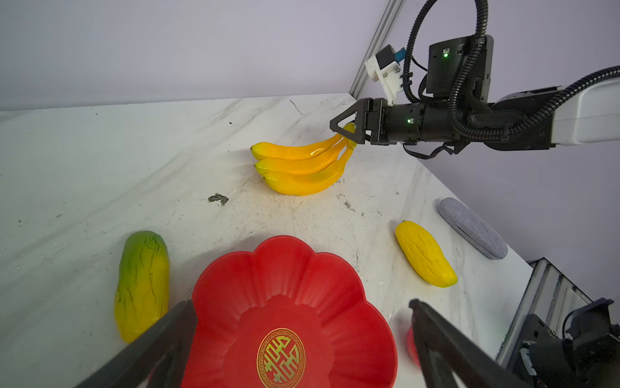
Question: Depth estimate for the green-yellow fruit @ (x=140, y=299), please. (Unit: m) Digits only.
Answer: 0.221

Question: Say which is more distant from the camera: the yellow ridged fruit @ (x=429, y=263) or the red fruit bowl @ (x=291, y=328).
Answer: yellow ridged fruit

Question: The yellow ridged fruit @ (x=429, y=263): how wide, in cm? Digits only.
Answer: 5.6

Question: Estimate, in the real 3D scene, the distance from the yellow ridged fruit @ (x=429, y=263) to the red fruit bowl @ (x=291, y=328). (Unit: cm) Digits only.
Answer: 25.3

